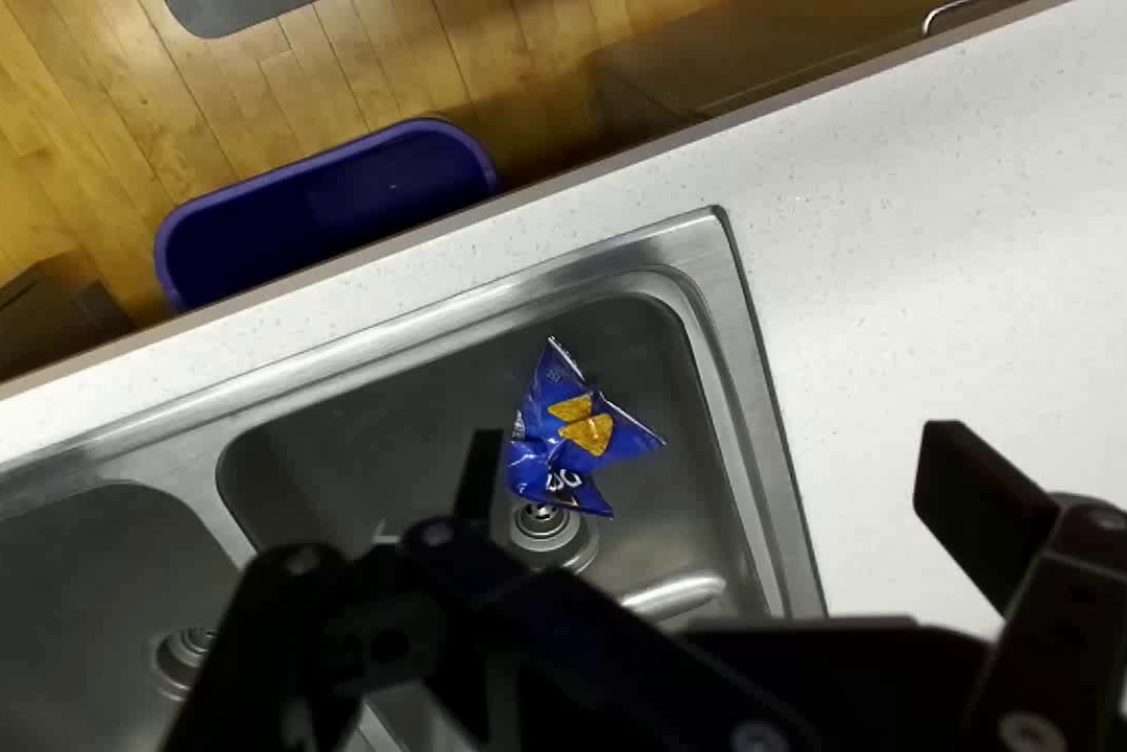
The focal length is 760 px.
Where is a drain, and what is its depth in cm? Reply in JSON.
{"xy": [180, 651], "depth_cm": 79.5}
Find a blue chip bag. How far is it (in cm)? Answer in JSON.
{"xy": [574, 431], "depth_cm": 64.4}
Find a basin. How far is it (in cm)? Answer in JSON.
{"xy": [68, 560], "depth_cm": 70.3}
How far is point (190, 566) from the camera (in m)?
0.725
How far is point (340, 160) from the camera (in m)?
0.819
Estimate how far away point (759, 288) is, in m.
0.529
